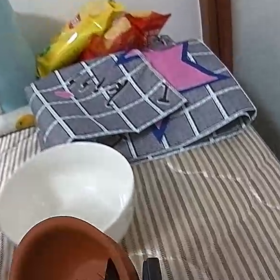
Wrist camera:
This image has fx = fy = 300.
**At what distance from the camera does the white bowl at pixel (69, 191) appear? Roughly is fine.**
That's 280 mm.

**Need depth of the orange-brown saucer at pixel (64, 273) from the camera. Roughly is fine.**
Close to 122 mm.

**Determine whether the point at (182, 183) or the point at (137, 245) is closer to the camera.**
That's the point at (137, 245).

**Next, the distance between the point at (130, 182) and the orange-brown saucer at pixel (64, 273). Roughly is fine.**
About 119 mm, straight-line.

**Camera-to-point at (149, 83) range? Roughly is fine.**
About 385 mm.

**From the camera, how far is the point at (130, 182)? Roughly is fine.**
Close to 235 mm.

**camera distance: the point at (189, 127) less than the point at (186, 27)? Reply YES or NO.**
YES

